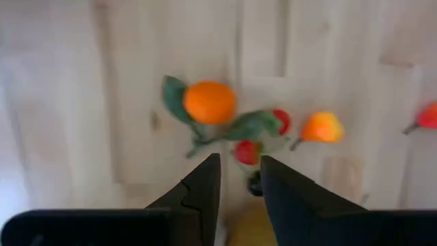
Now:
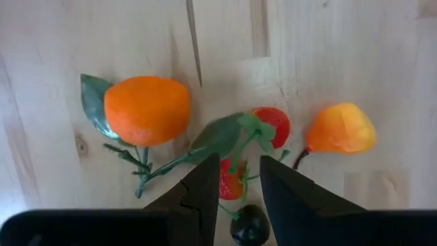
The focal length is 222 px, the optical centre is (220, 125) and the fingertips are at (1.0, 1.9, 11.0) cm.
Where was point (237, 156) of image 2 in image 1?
[256, 138]
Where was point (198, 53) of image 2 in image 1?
[240, 69]
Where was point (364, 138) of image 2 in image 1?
[337, 134]
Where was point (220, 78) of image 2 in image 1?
[253, 87]
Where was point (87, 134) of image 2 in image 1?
[159, 113]
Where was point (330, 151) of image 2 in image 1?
[315, 140]
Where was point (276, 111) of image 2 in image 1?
[284, 112]
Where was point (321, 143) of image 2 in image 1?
[310, 135]
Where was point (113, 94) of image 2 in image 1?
[192, 92]
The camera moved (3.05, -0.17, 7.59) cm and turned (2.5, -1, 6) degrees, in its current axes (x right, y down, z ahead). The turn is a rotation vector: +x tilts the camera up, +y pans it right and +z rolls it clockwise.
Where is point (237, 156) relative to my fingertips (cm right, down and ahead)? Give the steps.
In image 1: (256, 138)
Lens distortion: small
Without the rotation = (256, 138) rotated by (-2.5, 1, -6) degrees = (262, 144)
Parallax in x = 262 - 237 = 25 px
Pixels from centre = 262 - 220 = 42 px
Depth = (focal length · move right - pixels from centre · move ahead) / parallax = (222 · 3.05 - 42 · 7.59) / 25 = (677.1 - 318.78) / 25 = 358.32 / 25 = 14.3 cm
Right of the camera = (x - centre x) · depth / focal length = (237 - 220) · 14.3 / 222 = 1.1 cm
Down from the camera = (y - centre y) · depth / focal length = (156 - 125) · 14.3 / 222 = 2.0 cm
From the fingertips = (right, down, depth) - fingertips = (1.1, 2.0, 14.3) - (1.0, 1.9, 11.0) = (0.1, 0.1, 3.3) cm
Between the fingers? no
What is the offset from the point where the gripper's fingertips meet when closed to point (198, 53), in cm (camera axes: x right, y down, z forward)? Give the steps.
In image 1: (240, 69)
Lens distortion: small
Without the rotation = (240, 69) rotated by (-2.5, 1, -6) degrees = (238, 77)
Parallax in x = 238 - 198 = 40 px
Pixels from centre = 238 - 220 = 18 px
Depth = (focal length · move right - pixels from centre · move ahead) / parallax = (222 · 3.05 - 18 · 7.59) / 40 = (677.1 - 136.62) / 40 = 540.48 / 40 = 13.5 cm
Right of the camera = (x - centre x) · depth / focal length = (198 - 220) · 13.5 / 222 = -1.3 cm
Down from the camera = (y - centre y) · depth / focal length = (53 - 125) · 13.5 / 222 = -4.4 cm
From the fingertips = (right, down, depth) - fingertips = (-1.3, -4.4, 13.5) - (1.0, 1.9, 11.0) = (-2.3, -6.3, 2.5) cm
Between the fingers? no
